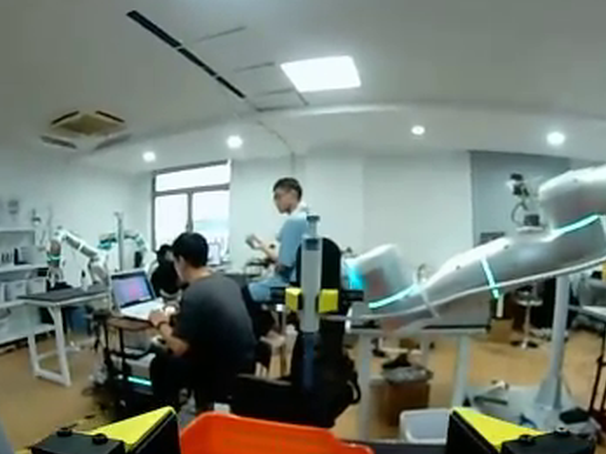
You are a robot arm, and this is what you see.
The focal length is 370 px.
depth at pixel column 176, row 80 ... 3.04 m
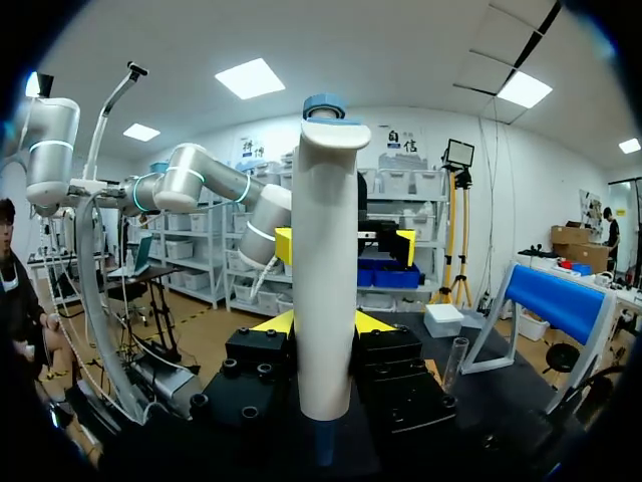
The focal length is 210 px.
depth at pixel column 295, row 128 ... 2.56 m
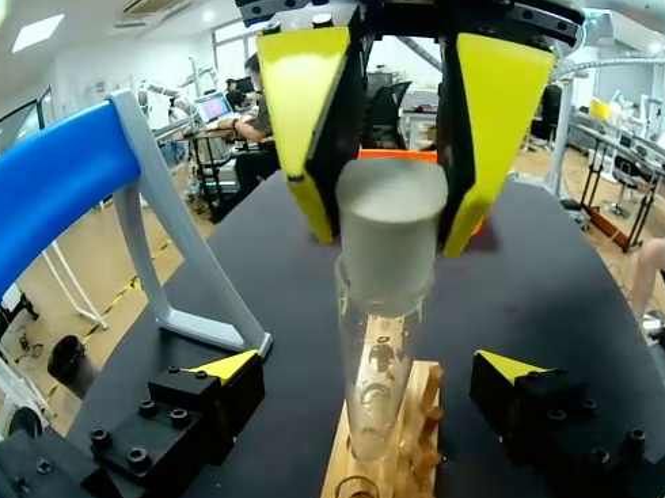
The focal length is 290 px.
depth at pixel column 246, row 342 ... 0.27 m
